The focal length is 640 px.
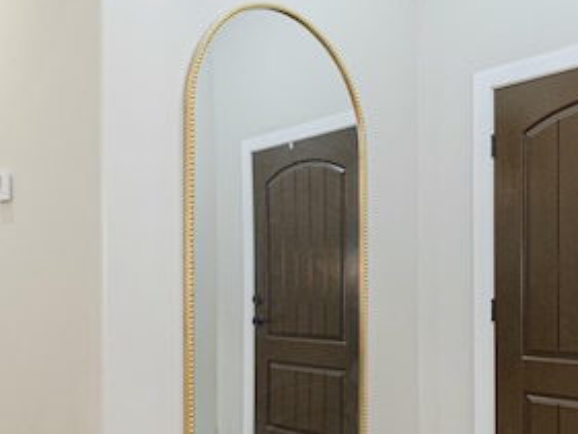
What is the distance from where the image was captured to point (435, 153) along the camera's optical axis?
3241 millimetres

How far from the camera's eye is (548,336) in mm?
2776

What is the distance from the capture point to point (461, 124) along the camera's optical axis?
3.17 m

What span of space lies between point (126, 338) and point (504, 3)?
7.47 ft

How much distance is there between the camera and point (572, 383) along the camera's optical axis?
2.69 m

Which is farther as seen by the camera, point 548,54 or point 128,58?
point 548,54

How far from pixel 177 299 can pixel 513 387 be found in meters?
1.62

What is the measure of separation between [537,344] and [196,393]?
5.06ft

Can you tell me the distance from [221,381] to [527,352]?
140 centimetres

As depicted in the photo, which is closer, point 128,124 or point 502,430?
point 128,124

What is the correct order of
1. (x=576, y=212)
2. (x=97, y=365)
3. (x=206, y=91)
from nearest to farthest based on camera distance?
(x=97, y=365)
(x=206, y=91)
(x=576, y=212)

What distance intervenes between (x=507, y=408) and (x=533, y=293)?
0.53 m

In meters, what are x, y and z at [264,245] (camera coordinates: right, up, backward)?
(-0.10, -0.12, -2.52)

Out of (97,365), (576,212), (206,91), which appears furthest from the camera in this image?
(576,212)

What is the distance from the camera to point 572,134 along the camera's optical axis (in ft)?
9.17

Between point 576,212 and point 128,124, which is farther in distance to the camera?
point 576,212

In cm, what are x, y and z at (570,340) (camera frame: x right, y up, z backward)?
(117, -52, -272)

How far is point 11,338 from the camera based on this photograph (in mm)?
2408

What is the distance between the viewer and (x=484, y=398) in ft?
9.60

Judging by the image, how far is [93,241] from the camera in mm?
1979

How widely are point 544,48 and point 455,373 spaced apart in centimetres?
149

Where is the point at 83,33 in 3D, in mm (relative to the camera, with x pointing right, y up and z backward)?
(-662, 575, -2104)

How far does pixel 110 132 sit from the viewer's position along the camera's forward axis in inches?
79.3
